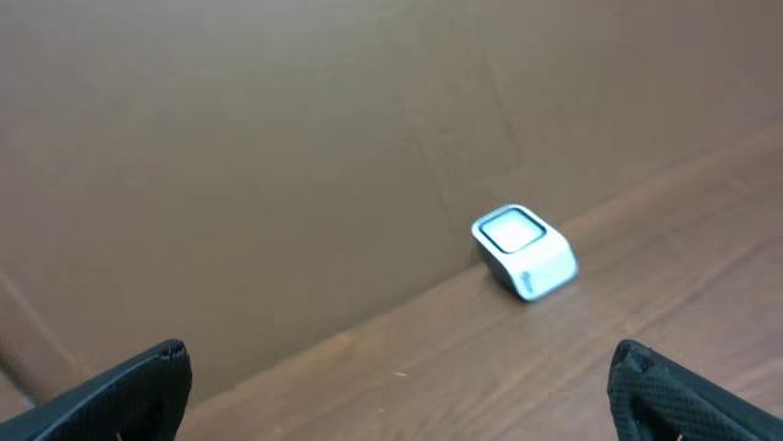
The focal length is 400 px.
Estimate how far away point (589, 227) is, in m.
0.636
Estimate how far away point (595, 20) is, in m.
0.612
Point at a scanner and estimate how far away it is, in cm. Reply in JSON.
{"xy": [525, 250], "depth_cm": 52.5}
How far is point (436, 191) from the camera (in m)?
0.648
